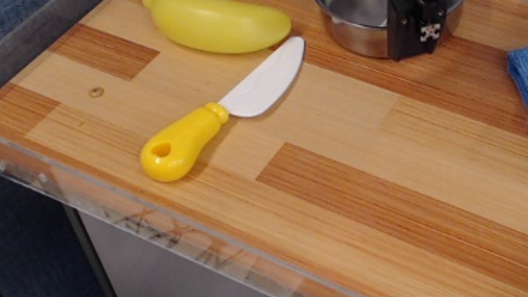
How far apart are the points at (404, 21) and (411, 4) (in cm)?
1.0
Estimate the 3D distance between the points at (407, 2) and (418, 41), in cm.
4.0
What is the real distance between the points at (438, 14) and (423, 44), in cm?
3.3
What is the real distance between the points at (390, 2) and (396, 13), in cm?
0.9
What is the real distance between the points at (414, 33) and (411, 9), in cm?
1.9
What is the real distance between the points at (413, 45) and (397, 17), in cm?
3.8
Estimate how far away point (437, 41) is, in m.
0.464
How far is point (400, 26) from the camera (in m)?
0.440
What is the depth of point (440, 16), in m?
0.444
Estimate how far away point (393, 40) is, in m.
0.455
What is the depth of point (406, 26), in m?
0.441
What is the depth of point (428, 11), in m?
0.425
